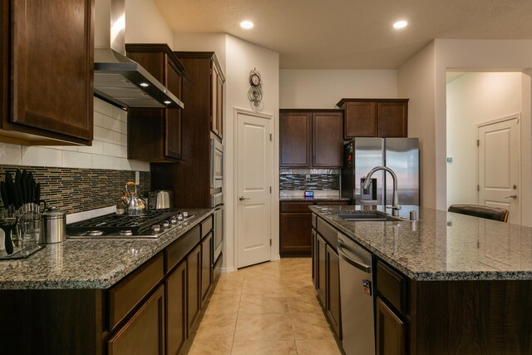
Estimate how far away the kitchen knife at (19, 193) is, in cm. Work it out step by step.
Opposite edges: (17, 181), (17, 209)
Actual span across the view ≈ 11.7 cm
Span in the image = 209 - 181 = 28 px
Focal length ≈ 290 px
Depth = focal length × actual span / span in the image = 290 × 11.7 / 28 = 121.2 cm
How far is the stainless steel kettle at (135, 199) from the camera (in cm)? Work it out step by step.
Opposite edges: (133, 182), (135, 216)
Actual span across the view ≈ 25.7 cm
Span in the image = √((135 - 133)² + (216 - 182)²) = 34 px
Depth = focal length × actual span / span in the image = 290 × 25.7 / 34 = 219.2 cm
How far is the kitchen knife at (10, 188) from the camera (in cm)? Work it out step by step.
Opposite edges: (7, 171), (13, 205)
Actual span across the view ≈ 14.5 cm
Span in the image = √((13 - 7)² + (205 - 171)²) = 35 px
Depth = focal length × actual span / span in the image = 290 × 14.5 / 35 = 120.1 cm
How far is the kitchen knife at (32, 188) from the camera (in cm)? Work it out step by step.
Opposite edges: (30, 171), (33, 202)
Actual span across the view ≈ 13.7 cm
Span in the image = √((33 - 30)² + (202 - 171)²) = 31 px
Depth = focal length × actual span / span in the image = 290 × 13.7 / 31 = 128.2 cm
